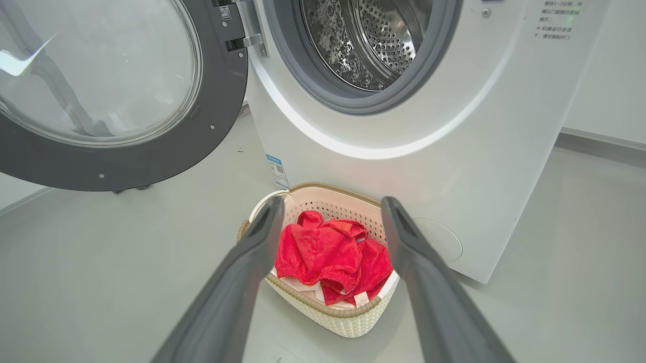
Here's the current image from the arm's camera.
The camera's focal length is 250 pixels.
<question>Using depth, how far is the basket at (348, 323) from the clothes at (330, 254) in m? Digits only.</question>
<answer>0.119</answer>
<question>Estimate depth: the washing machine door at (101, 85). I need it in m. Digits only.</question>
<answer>0.327</answer>
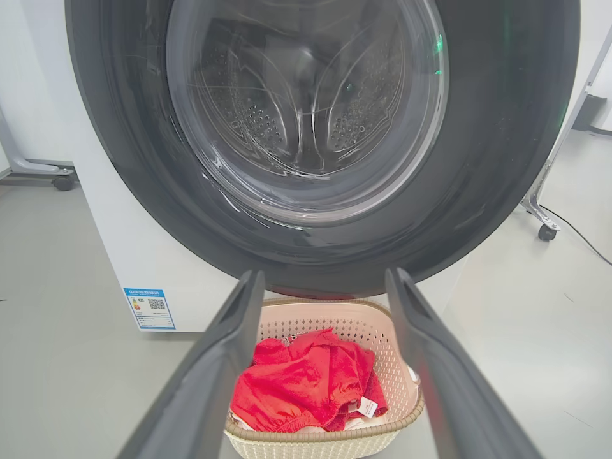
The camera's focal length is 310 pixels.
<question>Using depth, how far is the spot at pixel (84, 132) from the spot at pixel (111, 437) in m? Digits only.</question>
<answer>0.398</answer>
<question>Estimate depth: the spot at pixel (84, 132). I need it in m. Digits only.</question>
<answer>0.354</answer>
